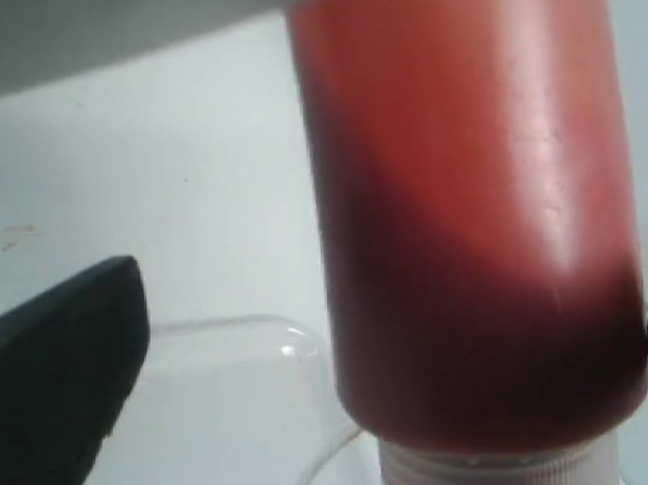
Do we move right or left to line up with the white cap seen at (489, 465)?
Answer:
right
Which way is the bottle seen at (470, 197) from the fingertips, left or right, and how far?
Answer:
right by 0.011 m
